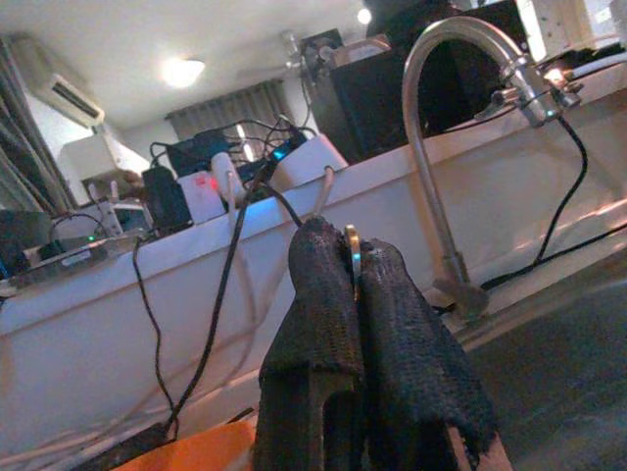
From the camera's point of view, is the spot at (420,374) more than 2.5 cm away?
Yes
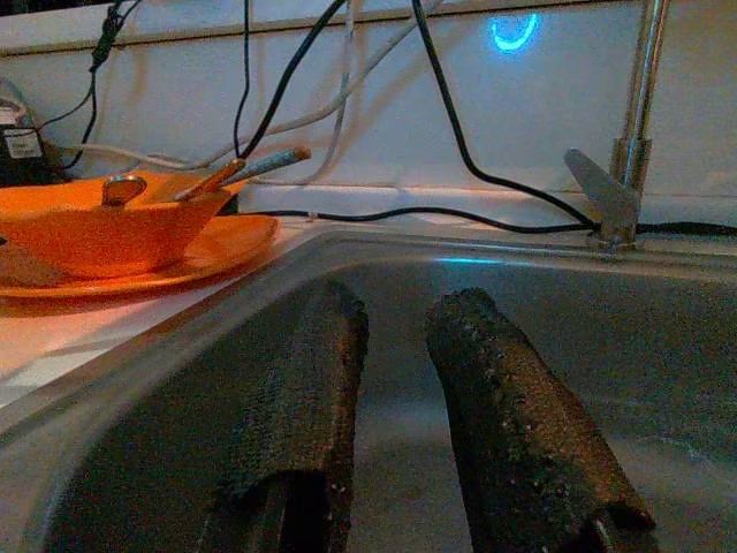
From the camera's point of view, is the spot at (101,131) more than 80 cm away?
No
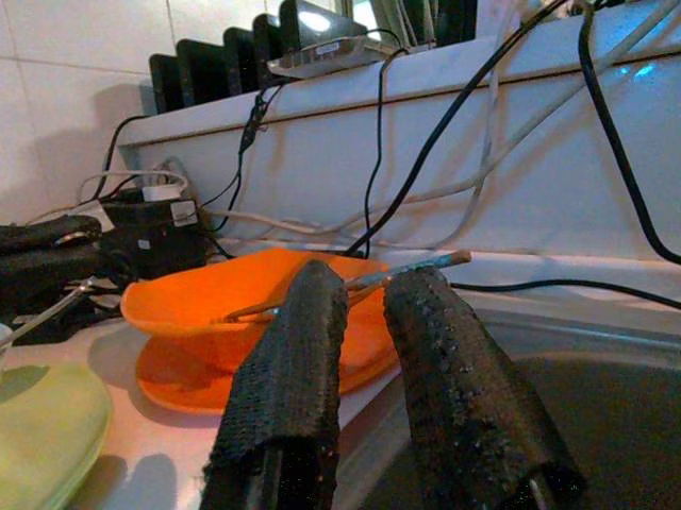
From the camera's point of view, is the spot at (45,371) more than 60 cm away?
No
